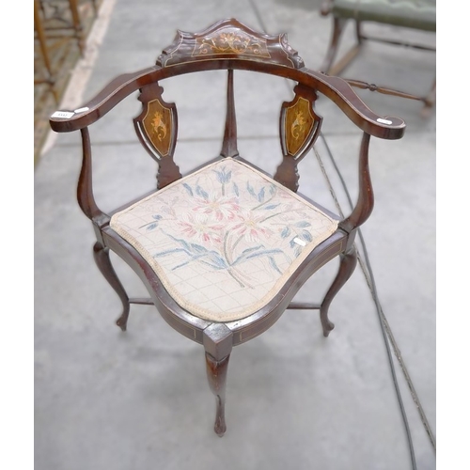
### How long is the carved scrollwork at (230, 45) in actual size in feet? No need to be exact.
1

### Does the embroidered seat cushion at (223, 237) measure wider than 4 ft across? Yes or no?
no

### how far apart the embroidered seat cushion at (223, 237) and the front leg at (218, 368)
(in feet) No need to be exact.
1

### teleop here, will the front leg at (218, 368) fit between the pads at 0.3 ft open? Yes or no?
yes

